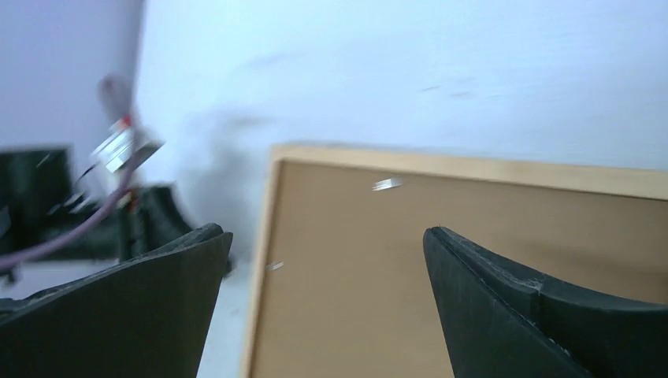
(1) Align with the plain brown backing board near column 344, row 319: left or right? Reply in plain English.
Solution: Pretty sure it's right.
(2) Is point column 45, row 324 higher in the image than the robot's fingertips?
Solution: No.
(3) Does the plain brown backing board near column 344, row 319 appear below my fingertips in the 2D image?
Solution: Yes.
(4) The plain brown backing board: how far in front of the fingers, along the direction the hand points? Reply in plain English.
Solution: 28 mm forward.
